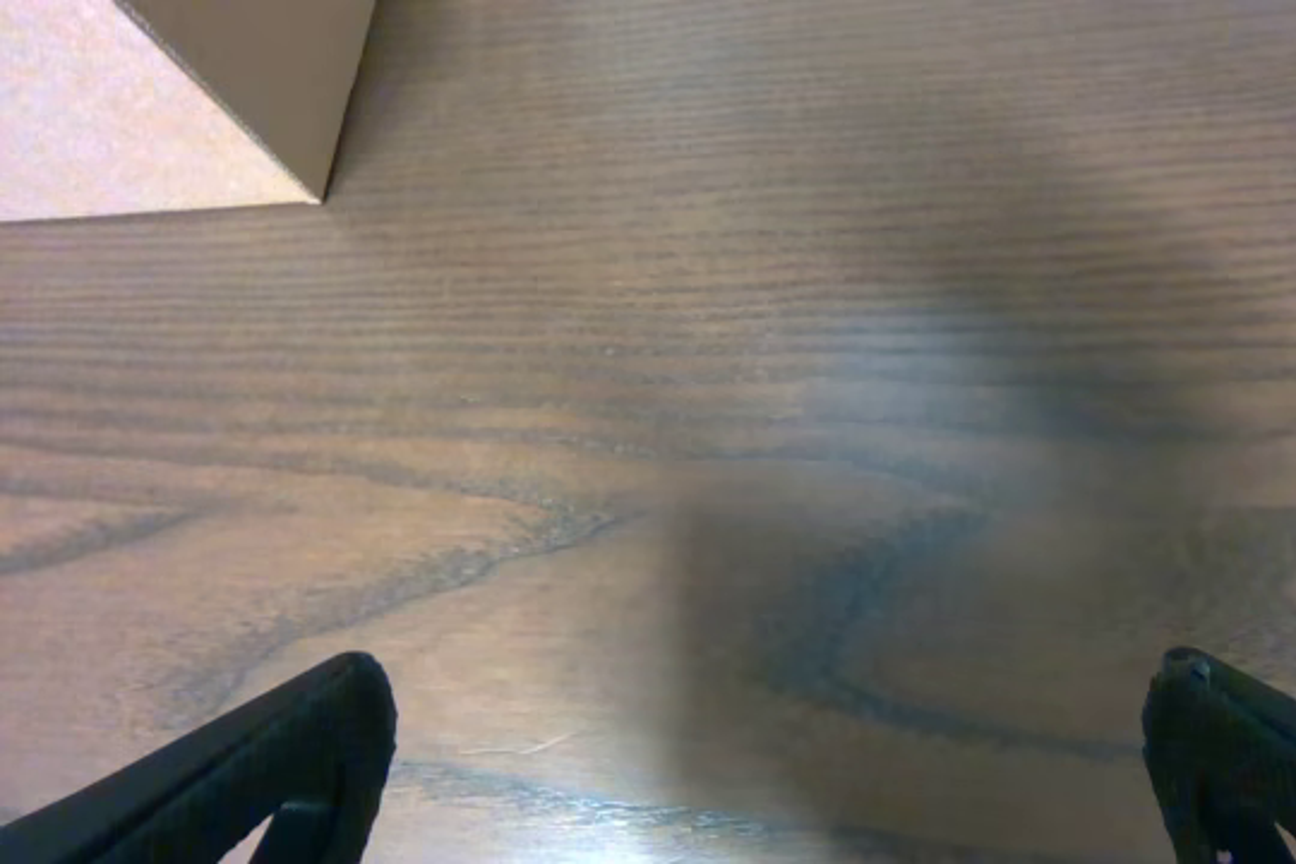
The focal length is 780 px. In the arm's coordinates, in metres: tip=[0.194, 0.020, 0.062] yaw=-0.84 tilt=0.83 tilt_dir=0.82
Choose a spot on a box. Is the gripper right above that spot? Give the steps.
Box: at (174, 97)
Where the gripper would land: (799, 733)
Gap right in the picture ~ -0.153 m
Gap up in the picture ~ 0.147 m
Picture right, in the arm's axes = (cos(yaw), sin(yaw)) = (cos(-0.84), sin(-0.84)) = (0.667, -0.745)
Picture up, in the arm's axes = (-sin(yaw), cos(yaw)) = (0.745, 0.667)
Move = gap right * picture right + gap up * picture up = -0.153 * (0.667, -0.745) + 0.147 * (0.745, 0.667) = (0.007, 0.212) m
New position = tip + move = (0.194, 0.020) + (0.007, 0.212) = (0.201, 0.232) m
Distance to move = sqrt(0.007**2 + 0.212**2) = 0.212 m
Lined up (within 0.02 m)? 0.212 >= 0.02, so no
